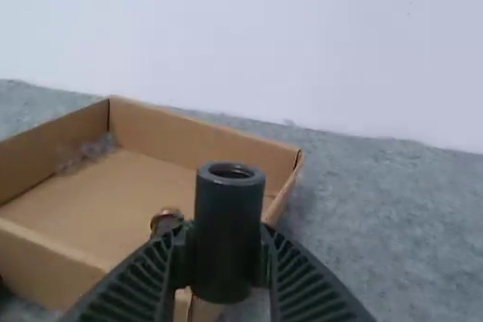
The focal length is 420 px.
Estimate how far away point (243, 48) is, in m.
0.442
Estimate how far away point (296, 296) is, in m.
0.094
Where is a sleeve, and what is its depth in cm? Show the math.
Location: (228, 224)
Edges: (220, 303), (231, 162)
Span in the image = √((231 − 220)² + (303 − 162)²) = 141 px
Actual span ≈ 4.0 cm
Distance from the camera = focal length × actual span / span in the image = 420 × 4.0 / 141 = 11.9 cm
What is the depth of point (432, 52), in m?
0.413
